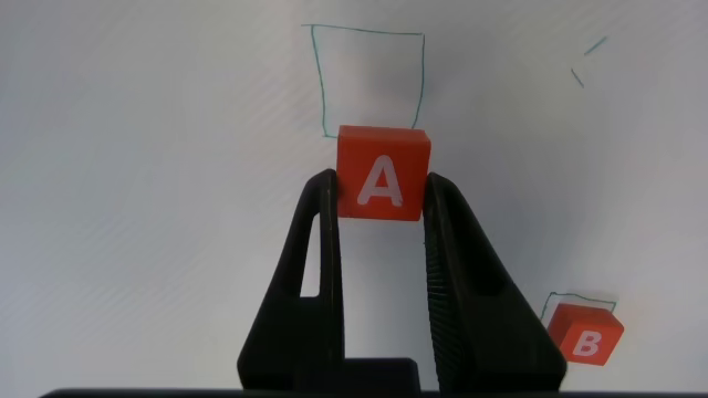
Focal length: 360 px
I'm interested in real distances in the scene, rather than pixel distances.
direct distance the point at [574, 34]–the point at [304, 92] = 0.118 m
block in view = yes
